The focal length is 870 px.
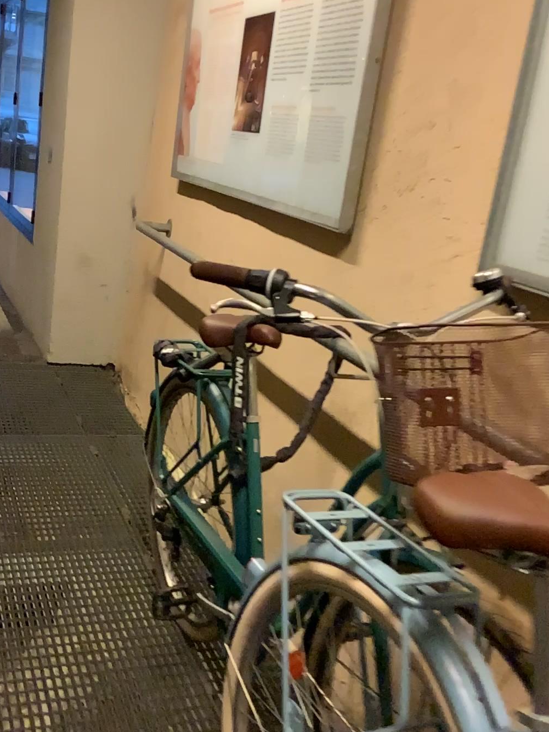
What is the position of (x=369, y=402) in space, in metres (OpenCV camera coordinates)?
(0.25, 0.10, 2.30)

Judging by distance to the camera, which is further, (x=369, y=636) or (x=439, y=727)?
(x=369, y=636)

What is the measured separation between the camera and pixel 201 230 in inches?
147

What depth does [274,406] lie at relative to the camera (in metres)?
2.65

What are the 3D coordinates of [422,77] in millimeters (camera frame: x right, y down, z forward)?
(359, -698, 2118)

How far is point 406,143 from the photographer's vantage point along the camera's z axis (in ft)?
7.09

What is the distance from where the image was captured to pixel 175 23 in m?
4.43

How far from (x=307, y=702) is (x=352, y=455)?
36.4 inches

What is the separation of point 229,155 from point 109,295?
5.29 feet

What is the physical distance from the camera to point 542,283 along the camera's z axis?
161 cm

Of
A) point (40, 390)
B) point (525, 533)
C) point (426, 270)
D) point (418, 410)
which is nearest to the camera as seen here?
point (525, 533)

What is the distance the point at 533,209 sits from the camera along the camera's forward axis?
1.65 m

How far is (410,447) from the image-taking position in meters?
1.25

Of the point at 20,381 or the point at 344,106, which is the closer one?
the point at 344,106

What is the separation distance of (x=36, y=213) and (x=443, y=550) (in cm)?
392

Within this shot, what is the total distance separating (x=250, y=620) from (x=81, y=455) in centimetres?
200

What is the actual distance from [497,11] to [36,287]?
350 cm

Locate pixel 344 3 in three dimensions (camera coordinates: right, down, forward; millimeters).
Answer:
(198, -1021, 2467)

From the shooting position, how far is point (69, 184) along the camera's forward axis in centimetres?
458

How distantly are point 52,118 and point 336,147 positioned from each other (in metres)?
2.72

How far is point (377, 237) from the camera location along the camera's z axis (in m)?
2.27

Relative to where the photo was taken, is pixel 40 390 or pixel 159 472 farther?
pixel 40 390

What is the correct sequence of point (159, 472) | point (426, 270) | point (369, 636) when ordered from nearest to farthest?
1. point (369, 636)
2. point (426, 270)
3. point (159, 472)
